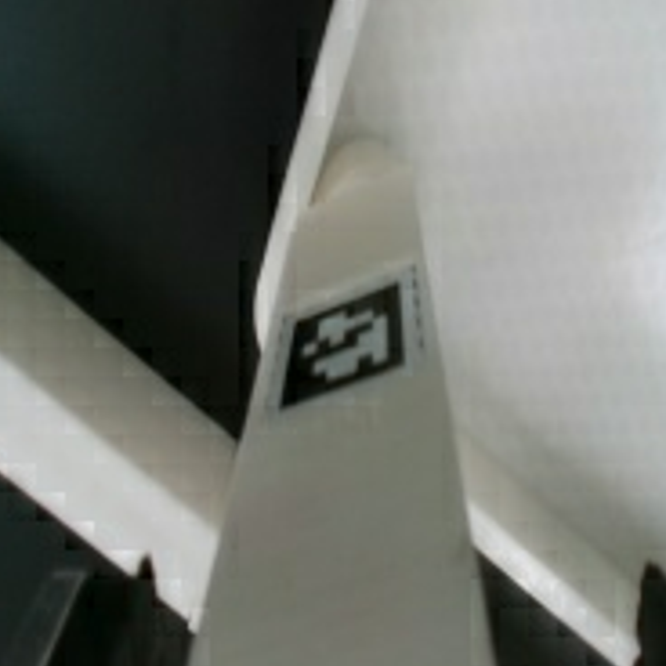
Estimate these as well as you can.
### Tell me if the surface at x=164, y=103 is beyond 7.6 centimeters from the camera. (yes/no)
yes

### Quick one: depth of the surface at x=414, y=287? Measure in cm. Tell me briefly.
Depth: 10.4 centimeters.

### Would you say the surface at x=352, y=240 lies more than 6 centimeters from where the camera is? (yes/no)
yes

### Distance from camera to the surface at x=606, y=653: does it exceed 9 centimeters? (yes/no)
yes

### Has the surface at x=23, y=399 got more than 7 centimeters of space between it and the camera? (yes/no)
yes

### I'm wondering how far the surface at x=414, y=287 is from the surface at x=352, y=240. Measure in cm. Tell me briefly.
Around 2.4 centimeters.

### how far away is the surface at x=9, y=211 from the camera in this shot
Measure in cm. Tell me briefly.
About 18.3 centimeters.

